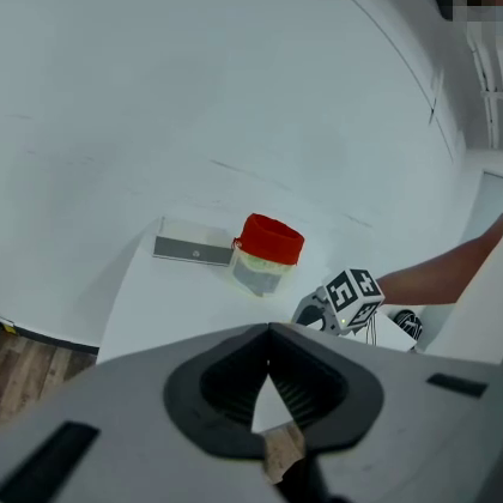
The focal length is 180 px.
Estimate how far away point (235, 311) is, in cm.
39.3
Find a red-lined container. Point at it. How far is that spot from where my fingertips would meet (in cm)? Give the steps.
Where the fingertips would meet: pixel (280, 320), depth ≈ 11.0 cm
Red-lined container: pixel (266, 252), depth ≈ 45.4 cm
Forward = object depth − fingertip depth = 45.4 − 11.0 = 34.4 cm
Right of the fingertips ≈ -1.2 cm
Down from the fingertips ≈ -1.6 cm
Straight-line distance = √(forward² + right² + down²) = √(34.4² + (-1.2)² + (-1.6)²) = 34.5 cm
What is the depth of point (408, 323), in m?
1.59
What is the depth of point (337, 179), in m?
0.78
